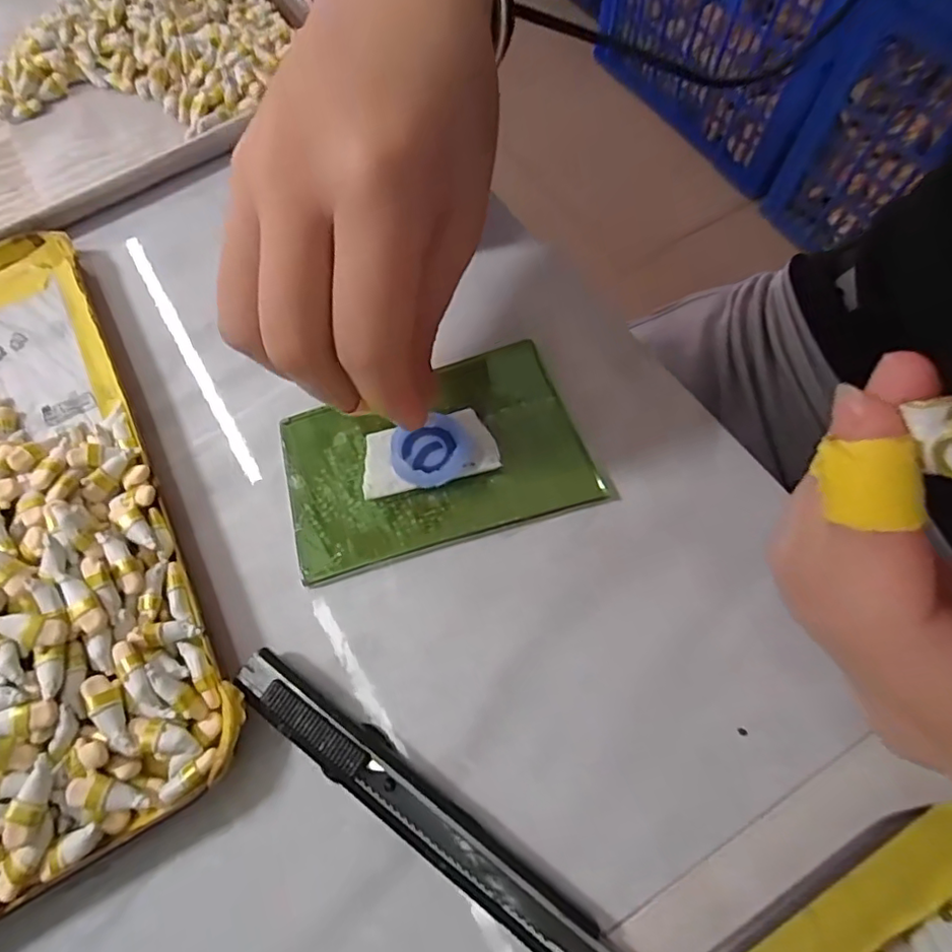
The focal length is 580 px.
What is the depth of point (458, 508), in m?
0.204
